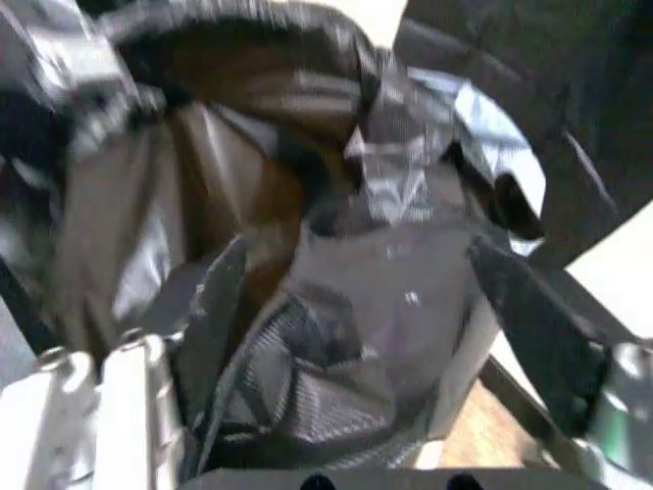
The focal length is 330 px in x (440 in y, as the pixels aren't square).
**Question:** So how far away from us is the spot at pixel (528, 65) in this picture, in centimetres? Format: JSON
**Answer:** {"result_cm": 34.9}

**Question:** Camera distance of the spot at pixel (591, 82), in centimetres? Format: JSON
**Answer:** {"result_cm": 31.7}

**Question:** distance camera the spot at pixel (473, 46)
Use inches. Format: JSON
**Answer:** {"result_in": 14.0}

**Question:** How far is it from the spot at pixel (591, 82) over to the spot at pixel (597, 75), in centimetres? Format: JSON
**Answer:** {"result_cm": 0.6}

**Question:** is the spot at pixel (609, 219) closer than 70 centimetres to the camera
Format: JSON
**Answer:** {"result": true}

